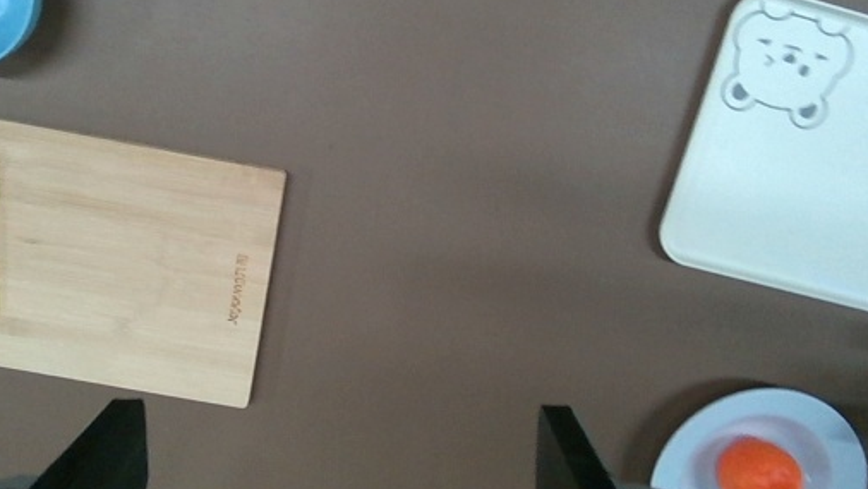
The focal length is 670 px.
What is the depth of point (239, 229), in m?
0.618
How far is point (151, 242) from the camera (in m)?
0.619
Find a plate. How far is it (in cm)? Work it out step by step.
Location: (834, 450)
Opposite edges: (651, 477), (865, 459)
Apparent span = sqrt((865 - 651)^2 + (477 - 459)^2) = 215 px
Actual span: about 22.3 cm
Distance from the camera = focal length * actual span / apparent span = 670 * 22.3 / 215 = 69.5 cm
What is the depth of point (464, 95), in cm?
61.4
